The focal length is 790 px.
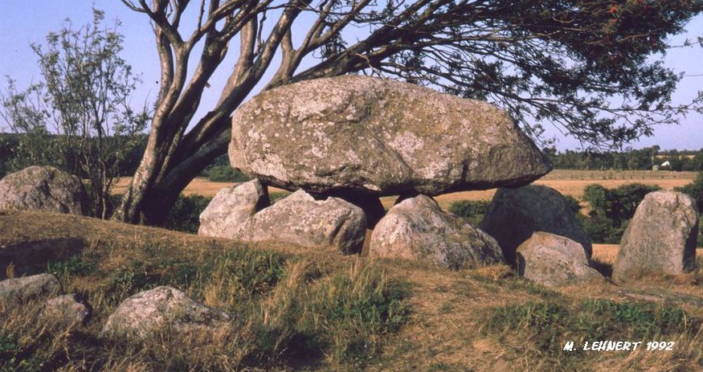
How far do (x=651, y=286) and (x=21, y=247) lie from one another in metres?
9.76

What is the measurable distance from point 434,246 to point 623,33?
7.36 metres

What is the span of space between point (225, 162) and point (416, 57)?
32.0 meters

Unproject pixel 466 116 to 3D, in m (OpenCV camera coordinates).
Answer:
(1.93, -1.17, 13.17)

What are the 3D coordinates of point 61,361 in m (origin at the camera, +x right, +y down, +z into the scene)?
(-2.38, 1.44, 6.44)

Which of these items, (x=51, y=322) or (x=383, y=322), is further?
(x=383, y=322)

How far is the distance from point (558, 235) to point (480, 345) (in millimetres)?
6145

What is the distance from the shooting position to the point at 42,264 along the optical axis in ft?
33.4

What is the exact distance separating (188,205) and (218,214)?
6710 mm

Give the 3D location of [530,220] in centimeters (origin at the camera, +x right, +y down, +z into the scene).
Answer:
(336, 65, 1474)

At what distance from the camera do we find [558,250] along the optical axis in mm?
12823

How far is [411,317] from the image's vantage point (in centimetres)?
858

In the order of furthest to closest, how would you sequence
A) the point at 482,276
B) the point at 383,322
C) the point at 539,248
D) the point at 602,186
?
the point at 602,186, the point at 539,248, the point at 482,276, the point at 383,322

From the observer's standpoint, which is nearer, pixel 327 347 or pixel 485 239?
pixel 327 347

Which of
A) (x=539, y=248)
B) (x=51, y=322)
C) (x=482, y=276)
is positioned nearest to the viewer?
(x=51, y=322)

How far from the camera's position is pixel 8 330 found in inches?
259

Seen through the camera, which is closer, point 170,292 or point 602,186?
point 170,292

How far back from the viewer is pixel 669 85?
17.5m

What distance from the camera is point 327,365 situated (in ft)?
24.6

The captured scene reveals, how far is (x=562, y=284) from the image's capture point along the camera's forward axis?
39.4ft

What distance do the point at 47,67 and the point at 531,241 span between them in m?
10.5

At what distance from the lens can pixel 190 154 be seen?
54.9ft

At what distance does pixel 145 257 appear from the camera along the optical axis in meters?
10.4
